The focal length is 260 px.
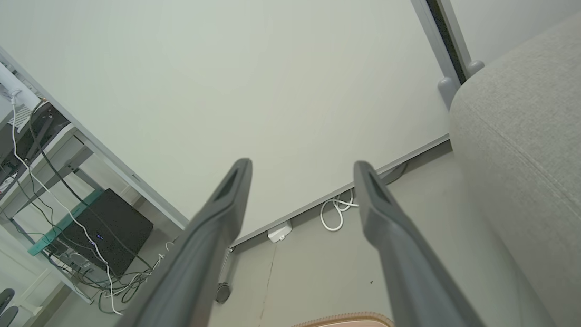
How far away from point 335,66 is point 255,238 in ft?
2.614

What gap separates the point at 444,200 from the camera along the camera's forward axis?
0.682 m

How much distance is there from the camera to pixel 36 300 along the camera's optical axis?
211.1 cm

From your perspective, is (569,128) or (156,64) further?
(156,64)

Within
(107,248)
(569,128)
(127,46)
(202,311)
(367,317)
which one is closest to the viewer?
(202,311)

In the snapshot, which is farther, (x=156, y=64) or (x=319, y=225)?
(x=319, y=225)

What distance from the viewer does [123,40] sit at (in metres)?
0.677

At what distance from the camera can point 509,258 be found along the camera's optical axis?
48.8 centimetres

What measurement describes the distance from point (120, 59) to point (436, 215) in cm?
95.0

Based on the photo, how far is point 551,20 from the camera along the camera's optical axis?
55.3 centimetres

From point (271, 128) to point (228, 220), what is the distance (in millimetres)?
706

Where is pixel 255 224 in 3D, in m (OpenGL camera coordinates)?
(-0.134, -0.231, -0.997)

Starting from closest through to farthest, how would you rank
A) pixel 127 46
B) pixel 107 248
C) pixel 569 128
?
1. pixel 569 128
2. pixel 127 46
3. pixel 107 248

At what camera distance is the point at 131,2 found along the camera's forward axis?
627 mm

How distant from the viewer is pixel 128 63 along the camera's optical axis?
709mm

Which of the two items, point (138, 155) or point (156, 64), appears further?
point (138, 155)

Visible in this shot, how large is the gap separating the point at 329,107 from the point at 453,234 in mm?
452

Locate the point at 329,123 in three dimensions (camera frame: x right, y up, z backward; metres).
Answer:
(0.113, 0.119, -0.753)

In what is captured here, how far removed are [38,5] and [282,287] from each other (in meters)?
1.030

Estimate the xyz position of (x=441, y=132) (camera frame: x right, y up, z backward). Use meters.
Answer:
(0.449, 0.092, -0.739)

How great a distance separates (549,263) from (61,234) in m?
2.055

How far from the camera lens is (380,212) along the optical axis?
78 mm

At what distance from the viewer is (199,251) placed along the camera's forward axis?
0.070m
